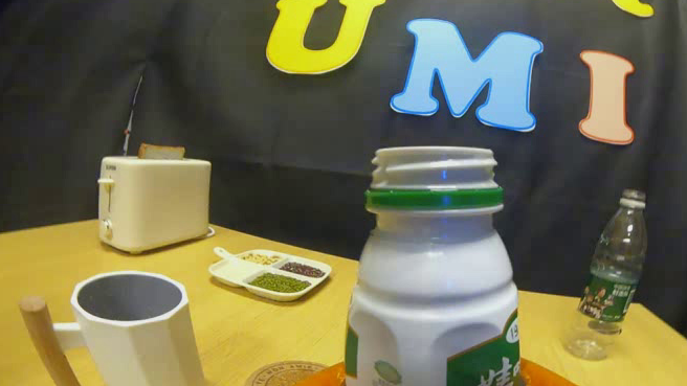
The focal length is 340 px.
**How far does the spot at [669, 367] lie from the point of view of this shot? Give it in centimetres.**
20.7 centimetres.

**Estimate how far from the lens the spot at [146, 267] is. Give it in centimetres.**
48.1 centimetres.

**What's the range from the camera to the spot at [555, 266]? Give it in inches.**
25.6 inches.

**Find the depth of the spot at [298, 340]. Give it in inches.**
12.5 inches.

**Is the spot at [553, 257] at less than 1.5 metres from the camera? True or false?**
True.

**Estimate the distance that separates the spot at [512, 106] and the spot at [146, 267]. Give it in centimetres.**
80.2 centimetres.

